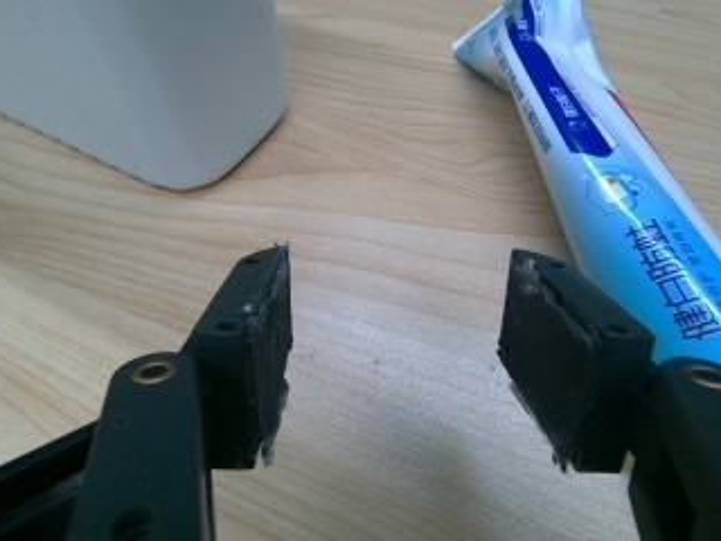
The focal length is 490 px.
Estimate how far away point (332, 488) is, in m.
0.12
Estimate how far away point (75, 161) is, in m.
0.19
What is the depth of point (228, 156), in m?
0.18
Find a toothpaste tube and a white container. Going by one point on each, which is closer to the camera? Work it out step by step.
Toothpaste tube: pixel (652, 253), depth: about 11.8 cm
White container: pixel (145, 80), depth: about 14.1 cm
Compare the depths: 11.8 < 14.1
Answer: toothpaste tube
